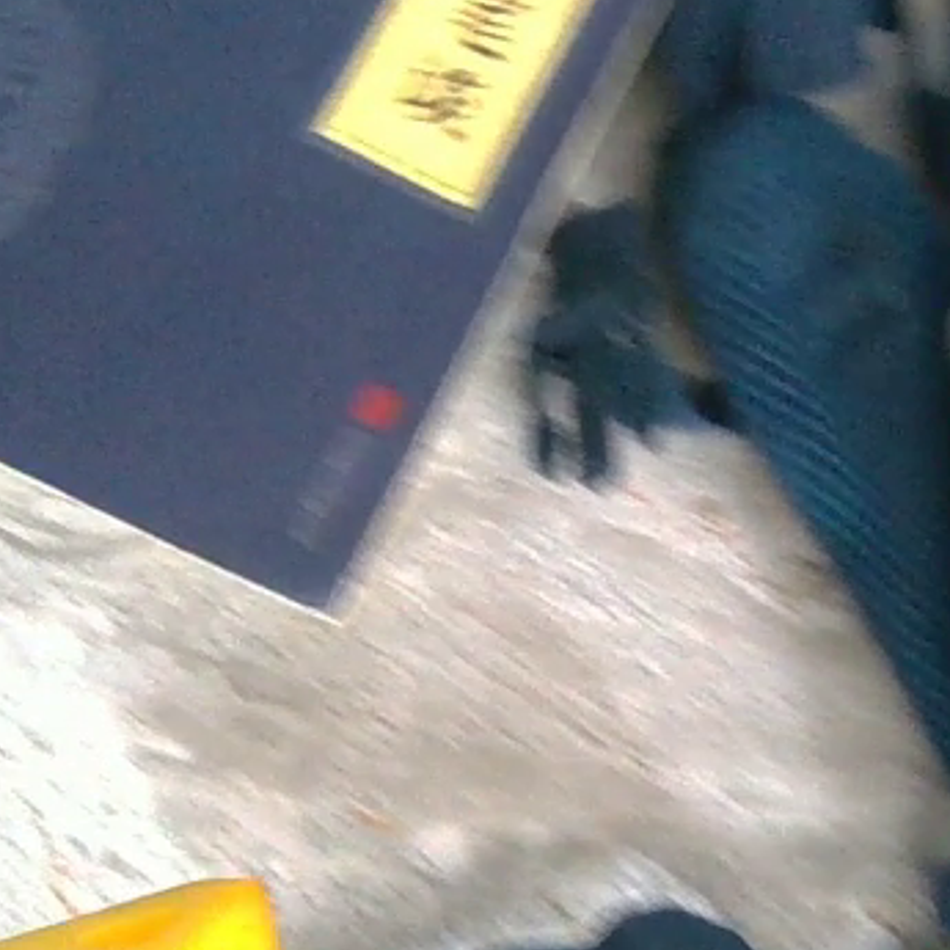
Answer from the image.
**Question:** If x runs from the photo's left edge rightward, is the navy book @ (128, 144)'s x minus the dark strap @ (659, 934)'s x positive?
**Answer:** No.

**Question:** If the navy book @ (128, 144) is going to bump into the dark strap @ (659, 934) by moving sideways, it has to move which way in the picture, left or right?
**Answer:** Right.

